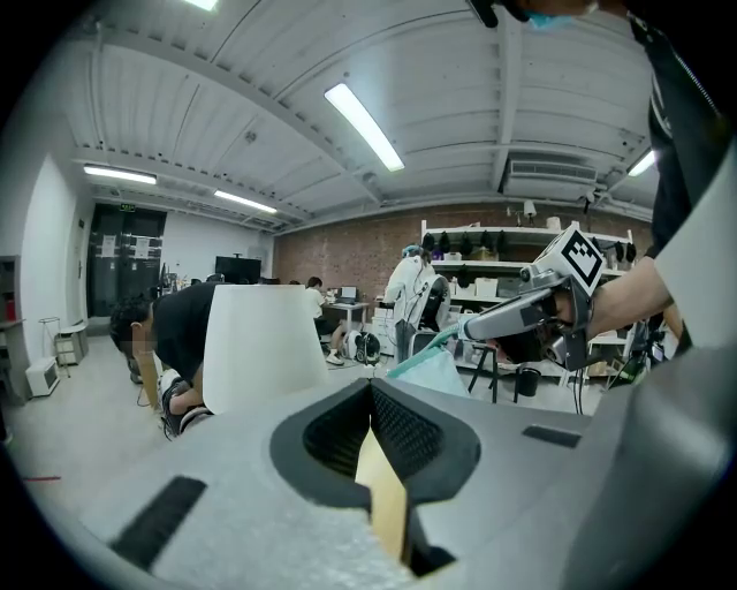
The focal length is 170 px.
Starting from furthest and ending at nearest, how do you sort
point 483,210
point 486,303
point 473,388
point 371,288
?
1. point 371,288
2. point 483,210
3. point 486,303
4. point 473,388

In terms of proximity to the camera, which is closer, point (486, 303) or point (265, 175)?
point (486, 303)

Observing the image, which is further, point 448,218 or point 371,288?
point 371,288

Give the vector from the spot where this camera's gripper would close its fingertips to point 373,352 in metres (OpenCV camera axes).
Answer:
(0.051, 0.806, 2.369)

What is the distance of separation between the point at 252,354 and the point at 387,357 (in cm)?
266.8

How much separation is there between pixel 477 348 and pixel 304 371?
2247 mm

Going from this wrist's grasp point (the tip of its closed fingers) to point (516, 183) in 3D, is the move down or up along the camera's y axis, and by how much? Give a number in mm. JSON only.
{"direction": "up", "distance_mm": 1570}

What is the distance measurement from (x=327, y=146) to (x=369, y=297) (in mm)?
2607

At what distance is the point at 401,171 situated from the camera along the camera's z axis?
94.83 inches

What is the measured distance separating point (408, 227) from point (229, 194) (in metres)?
3.249

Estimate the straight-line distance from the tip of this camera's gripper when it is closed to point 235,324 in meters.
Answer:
0.183

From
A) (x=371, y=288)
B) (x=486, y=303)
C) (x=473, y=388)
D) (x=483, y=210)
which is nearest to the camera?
(x=473, y=388)

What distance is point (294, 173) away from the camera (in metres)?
2.475

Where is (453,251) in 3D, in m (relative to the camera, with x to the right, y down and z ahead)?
(1.195, -0.601, 2.316)

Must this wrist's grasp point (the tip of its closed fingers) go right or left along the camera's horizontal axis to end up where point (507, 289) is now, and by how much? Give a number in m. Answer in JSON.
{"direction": "right", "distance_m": 1.626}

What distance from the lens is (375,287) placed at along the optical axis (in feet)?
11.020

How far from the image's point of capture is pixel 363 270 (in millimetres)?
3502

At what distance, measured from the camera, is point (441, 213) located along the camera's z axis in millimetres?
2735

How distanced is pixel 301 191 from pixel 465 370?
4213 mm

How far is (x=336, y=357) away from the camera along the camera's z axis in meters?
2.447

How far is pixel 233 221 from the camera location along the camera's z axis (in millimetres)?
3647

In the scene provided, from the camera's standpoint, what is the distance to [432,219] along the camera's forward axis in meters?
2.821

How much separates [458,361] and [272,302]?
2.399m

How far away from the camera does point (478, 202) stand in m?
2.407

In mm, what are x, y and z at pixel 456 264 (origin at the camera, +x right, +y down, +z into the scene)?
(1119, -377, 2089)

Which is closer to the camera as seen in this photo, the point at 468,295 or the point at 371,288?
the point at 468,295

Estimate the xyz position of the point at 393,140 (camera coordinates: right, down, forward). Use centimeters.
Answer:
(29.6, -193.4, 175.5)
